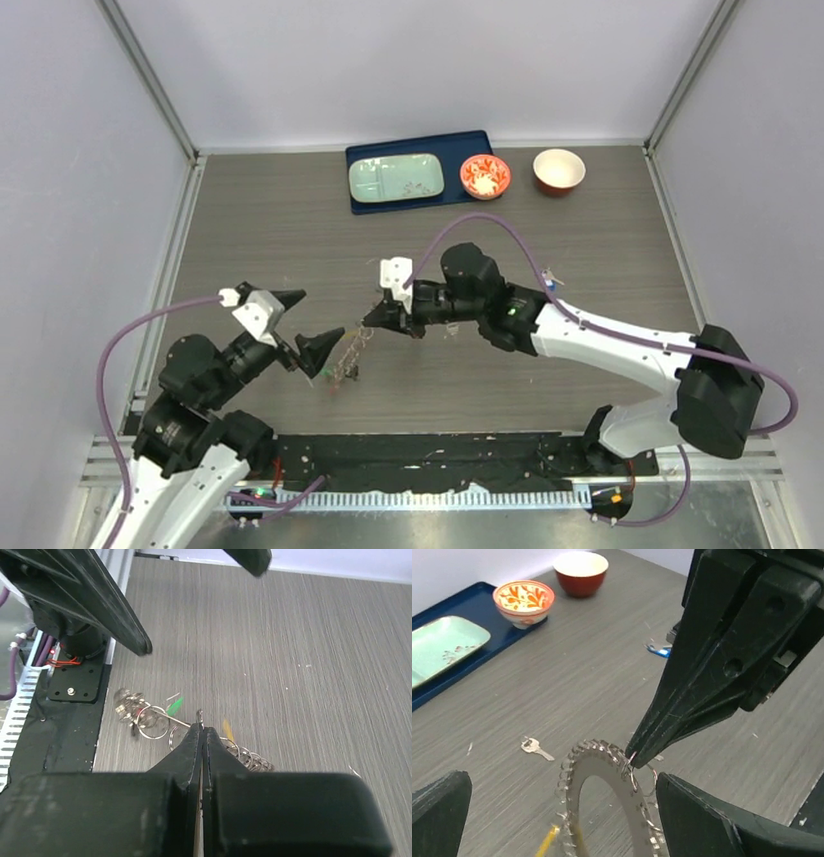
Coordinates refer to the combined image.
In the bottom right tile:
### How far apart are the fingertips and the blurred yellow-headed key at x=545, y=845 in mm?
Distance from the fingertips to the blurred yellow-headed key at x=545, y=845: 259 millimeters.

